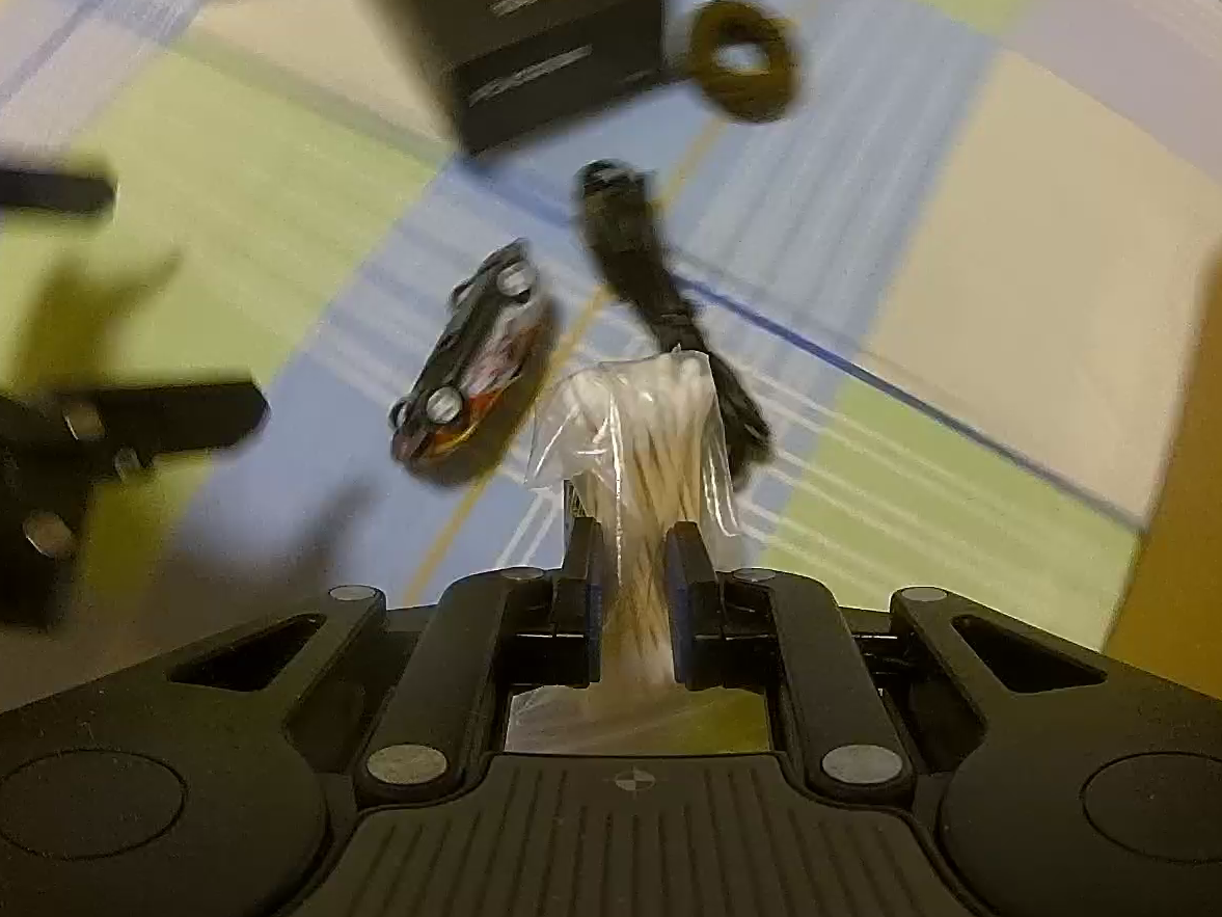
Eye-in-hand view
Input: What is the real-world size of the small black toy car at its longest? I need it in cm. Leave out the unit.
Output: 5.9
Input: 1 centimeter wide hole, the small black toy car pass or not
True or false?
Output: False
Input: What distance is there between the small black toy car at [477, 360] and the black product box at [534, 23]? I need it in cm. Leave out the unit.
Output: 10.0
